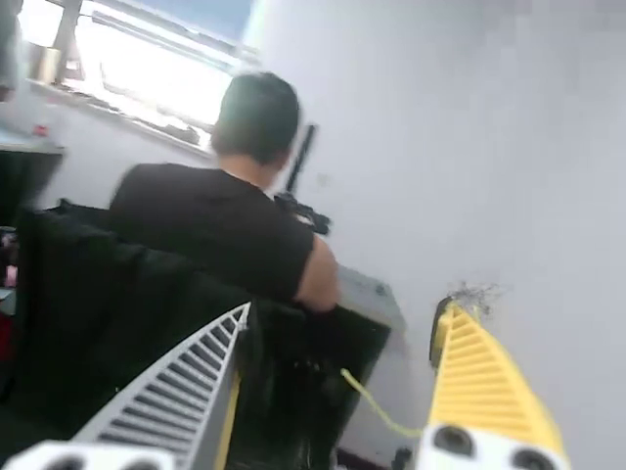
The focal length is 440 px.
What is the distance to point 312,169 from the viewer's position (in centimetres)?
165.8

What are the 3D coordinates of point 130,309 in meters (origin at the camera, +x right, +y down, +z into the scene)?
(-0.219, 0.104, 0.575)

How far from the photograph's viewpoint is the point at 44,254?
1.974 ft

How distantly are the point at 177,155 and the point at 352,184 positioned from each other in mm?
658

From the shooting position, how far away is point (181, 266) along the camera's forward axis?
55.4cm

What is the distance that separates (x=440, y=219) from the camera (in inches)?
65.18

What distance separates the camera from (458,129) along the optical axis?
1586 mm

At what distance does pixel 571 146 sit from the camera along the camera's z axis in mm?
1419

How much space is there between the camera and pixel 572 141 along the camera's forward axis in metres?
1.421

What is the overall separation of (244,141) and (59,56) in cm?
125.1

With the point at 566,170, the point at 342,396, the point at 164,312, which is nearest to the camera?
the point at 164,312

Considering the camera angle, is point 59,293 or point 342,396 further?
point 342,396

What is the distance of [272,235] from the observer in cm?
70.7

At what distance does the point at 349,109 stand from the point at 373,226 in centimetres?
44.4

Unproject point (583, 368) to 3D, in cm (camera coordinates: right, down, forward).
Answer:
(68.6, 33.8, 107.9)

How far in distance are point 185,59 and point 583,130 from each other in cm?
133.4

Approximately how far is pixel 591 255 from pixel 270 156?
92.9cm

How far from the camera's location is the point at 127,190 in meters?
0.725

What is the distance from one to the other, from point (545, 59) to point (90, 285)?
159.7 centimetres

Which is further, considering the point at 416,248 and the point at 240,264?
the point at 416,248

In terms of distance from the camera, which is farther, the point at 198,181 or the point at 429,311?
the point at 429,311

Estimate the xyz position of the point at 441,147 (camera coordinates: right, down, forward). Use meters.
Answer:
(0.509, -0.293, 1.604)

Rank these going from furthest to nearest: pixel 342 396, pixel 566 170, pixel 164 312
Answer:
1. pixel 342 396
2. pixel 566 170
3. pixel 164 312
